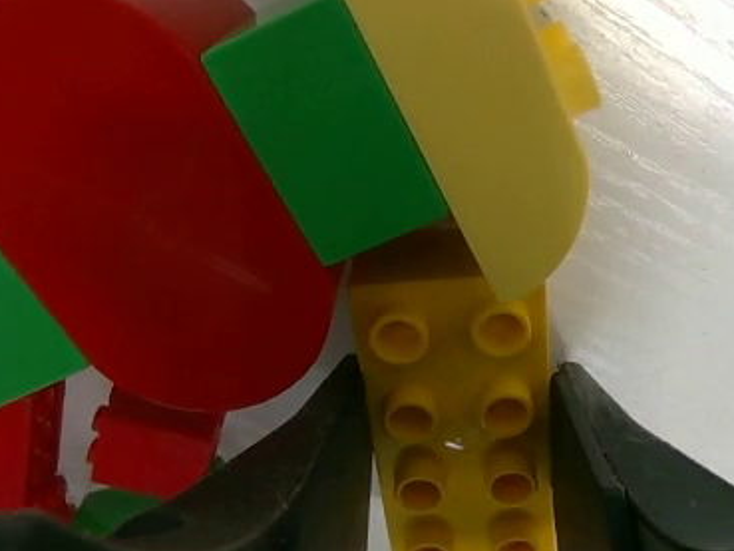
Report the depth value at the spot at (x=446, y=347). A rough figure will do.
13cm.
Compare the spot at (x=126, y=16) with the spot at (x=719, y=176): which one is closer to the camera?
The spot at (x=126, y=16).
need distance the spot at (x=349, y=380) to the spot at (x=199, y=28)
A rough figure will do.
6cm.
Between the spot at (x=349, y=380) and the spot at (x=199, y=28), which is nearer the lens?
The spot at (x=199, y=28).
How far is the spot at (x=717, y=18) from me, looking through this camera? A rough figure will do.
12cm.
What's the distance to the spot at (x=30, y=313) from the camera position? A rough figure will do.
12cm.
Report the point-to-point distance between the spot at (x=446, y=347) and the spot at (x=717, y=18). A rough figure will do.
7cm.
